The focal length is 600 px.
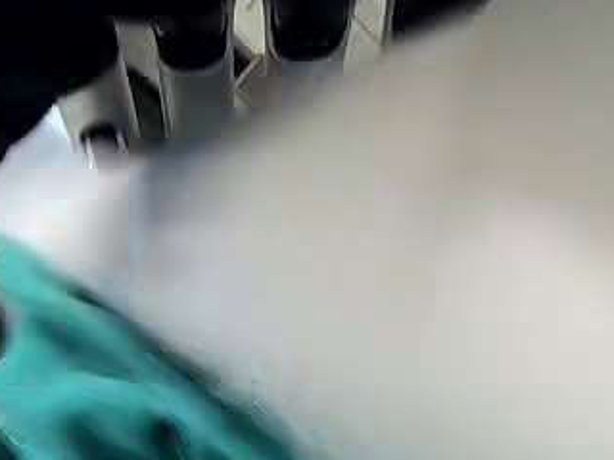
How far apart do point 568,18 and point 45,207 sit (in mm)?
125

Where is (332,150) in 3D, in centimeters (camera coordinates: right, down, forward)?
(0.5, -1.5, 12.3)

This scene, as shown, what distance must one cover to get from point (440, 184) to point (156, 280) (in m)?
0.064

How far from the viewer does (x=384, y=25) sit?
11.9 centimetres

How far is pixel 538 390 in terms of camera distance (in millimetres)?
99

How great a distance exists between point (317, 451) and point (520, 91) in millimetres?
74

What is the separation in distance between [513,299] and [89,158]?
78mm

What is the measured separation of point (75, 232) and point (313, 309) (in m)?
0.070

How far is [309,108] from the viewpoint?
12.7 cm

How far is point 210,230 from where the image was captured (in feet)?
0.418

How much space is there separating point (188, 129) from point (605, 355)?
0.083m

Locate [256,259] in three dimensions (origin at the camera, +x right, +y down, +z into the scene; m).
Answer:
(-0.010, 0.006, 0.123)

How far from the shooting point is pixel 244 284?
0.123 meters

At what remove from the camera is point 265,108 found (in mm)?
128

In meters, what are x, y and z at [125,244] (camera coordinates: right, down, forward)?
(-0.043, 0.003, 0.139)

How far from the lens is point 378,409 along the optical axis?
11.1 cm

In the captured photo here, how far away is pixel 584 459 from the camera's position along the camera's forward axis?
0.095 metres

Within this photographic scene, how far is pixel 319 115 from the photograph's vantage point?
12.7 centimetres
